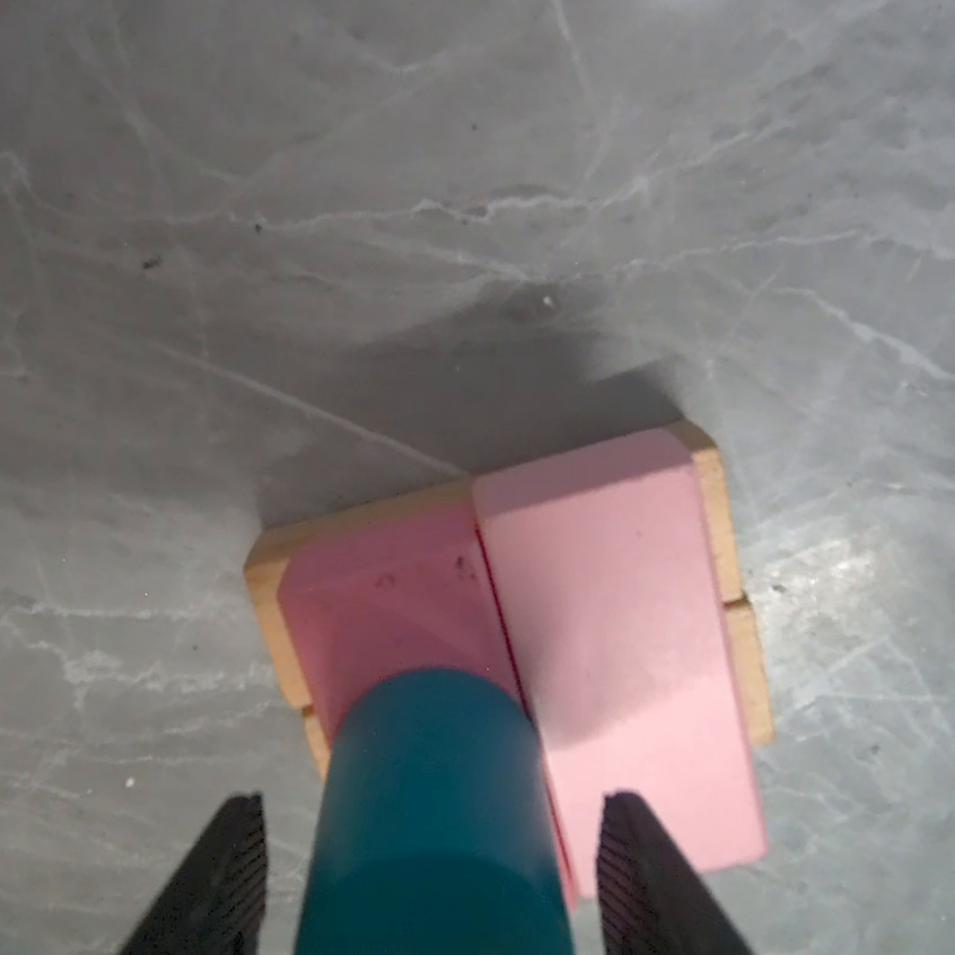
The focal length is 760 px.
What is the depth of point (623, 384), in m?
0.125
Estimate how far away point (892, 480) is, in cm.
12.9
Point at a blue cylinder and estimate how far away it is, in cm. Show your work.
Pixel: (434, 939)
Opposite edges: (311, 857), (565, 902)
Apparent size = √((565 − 311)² + (902 − 857)²) = 258 px
True size ≈ 2.7 cm
Distance = focal length × true size ÷ apparent size = 760 × 2.7 ÷ 258 = 8.0 cm
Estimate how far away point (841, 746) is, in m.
0.142
